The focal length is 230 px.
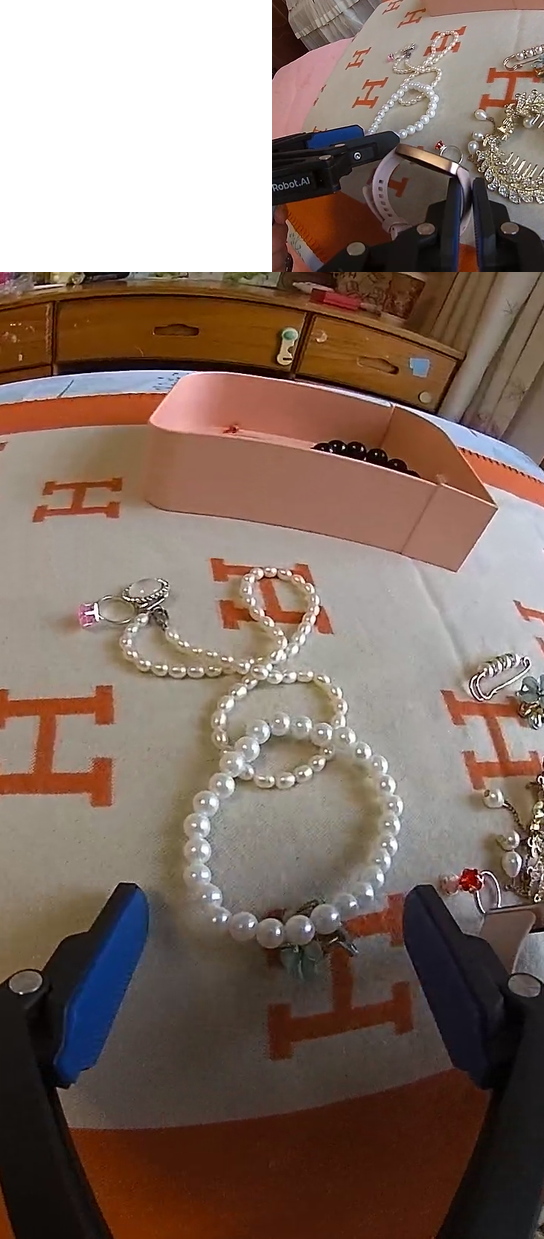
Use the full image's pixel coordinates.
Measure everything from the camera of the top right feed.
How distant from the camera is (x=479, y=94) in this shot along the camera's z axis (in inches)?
6.81

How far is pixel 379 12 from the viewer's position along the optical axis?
43.4cm

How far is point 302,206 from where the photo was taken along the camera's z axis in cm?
26.0

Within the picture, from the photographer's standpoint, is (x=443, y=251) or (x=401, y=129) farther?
(x=401, y=129)

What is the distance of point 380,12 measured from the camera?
0.43m

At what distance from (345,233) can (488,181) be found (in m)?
0.14

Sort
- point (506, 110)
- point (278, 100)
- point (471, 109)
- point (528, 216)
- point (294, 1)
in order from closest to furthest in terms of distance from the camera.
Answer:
point (528, 216) → point (506, 110) → point (471, 109) → point (278, 100) → point (294, 1)

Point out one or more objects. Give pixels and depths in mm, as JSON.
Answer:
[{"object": "watch", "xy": [427, 161], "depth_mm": 124}]

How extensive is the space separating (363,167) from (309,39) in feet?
7.43

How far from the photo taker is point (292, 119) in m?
0.83

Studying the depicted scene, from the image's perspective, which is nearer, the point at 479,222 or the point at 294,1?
the point at 479,222

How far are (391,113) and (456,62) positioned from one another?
0.08 meters

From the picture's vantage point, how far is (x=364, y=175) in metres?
0.21

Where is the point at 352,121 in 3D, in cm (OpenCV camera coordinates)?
(-6.9, -1.7, 27.0)

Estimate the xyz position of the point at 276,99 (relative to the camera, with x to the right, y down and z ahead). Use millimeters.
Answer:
(-836, -203, 1220)

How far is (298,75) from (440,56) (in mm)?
1092

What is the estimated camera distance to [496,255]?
0.06 m

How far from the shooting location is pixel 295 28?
1978mm
